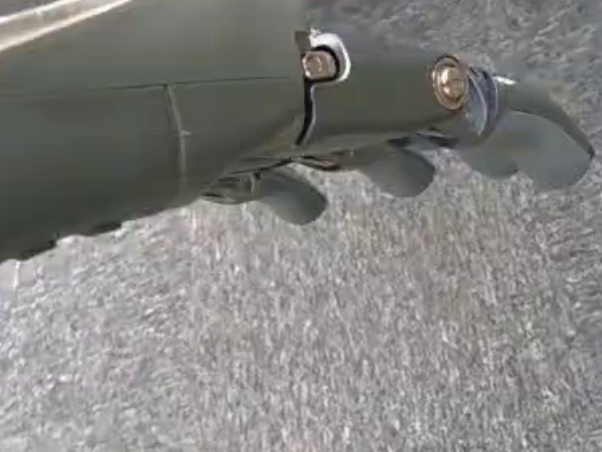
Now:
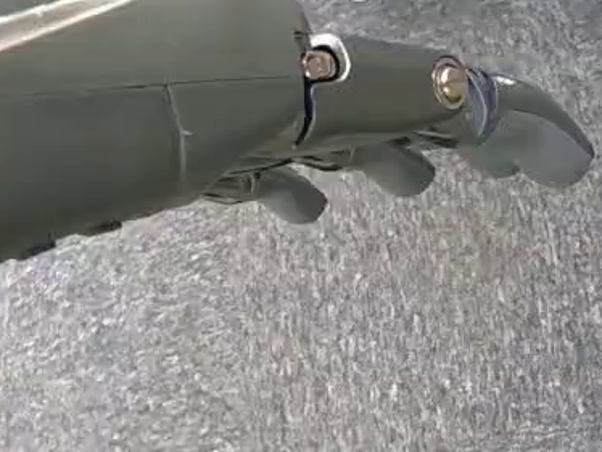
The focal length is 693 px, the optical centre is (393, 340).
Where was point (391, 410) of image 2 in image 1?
out of view
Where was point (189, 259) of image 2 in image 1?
[143, 313]
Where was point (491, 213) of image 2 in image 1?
[432, 257]
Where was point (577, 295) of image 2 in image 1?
[515, 333]
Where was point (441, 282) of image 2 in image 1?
[388, 326]
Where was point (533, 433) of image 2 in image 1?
out of view
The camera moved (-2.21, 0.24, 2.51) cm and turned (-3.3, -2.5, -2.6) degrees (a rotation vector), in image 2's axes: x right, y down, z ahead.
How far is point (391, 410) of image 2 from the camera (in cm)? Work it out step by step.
Same point in image 1: out of view, so can't triangulate
Estimated depth: about 73.2 cm
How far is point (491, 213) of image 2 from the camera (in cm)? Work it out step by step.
Same point in image 1: (432, 257)
Lens distortion: small
Corrected for the turn = (432, 257) rotated by (3.3, 2.5, 2.6) degrees = (468, 218)
Shift in x = 468 - 491 = -23 px
Pixels from centre = 468 - 393 = 75 px
Depth = (focal length * move right - pixels from centre * move ahead) / shift = (693 * (-2.21) - 75 * 2.51) / (-23) = (-1531.53 - 188.25) / (-23) = -1719.78 / (-23) = 74.8 cm
